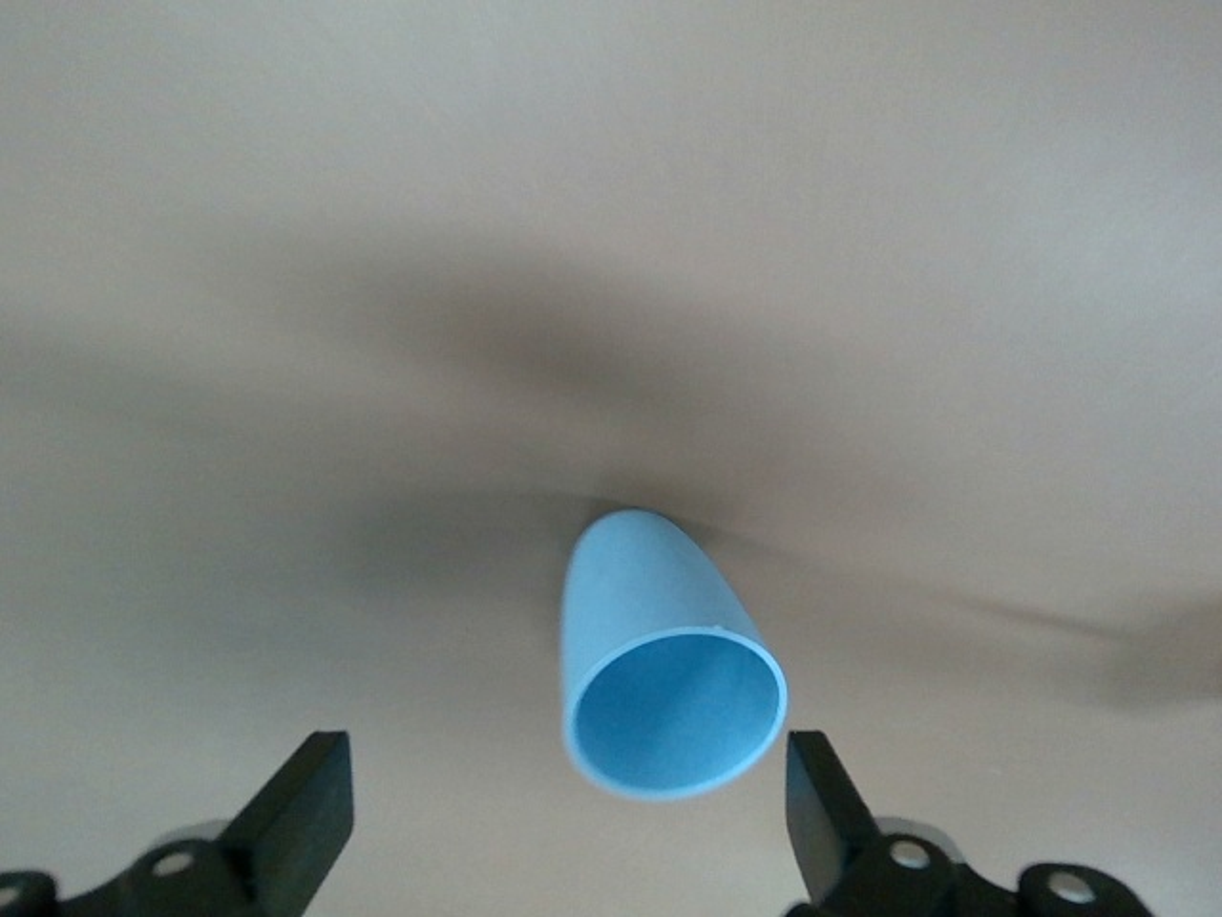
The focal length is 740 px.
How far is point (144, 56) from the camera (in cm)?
24.7
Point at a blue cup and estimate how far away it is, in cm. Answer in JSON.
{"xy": [676, 698], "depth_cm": 29.7}
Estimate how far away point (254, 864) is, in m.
0.114
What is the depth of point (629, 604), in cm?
25.3
